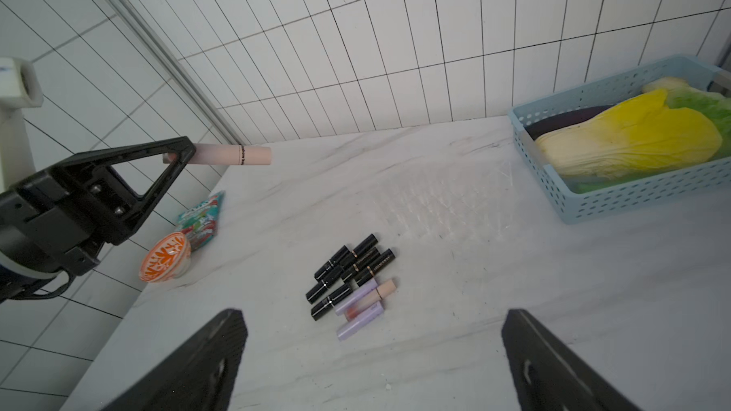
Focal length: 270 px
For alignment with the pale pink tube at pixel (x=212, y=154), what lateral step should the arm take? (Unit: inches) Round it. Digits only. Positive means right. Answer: -6
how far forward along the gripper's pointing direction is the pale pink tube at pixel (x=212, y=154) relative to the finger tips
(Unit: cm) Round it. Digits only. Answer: 16
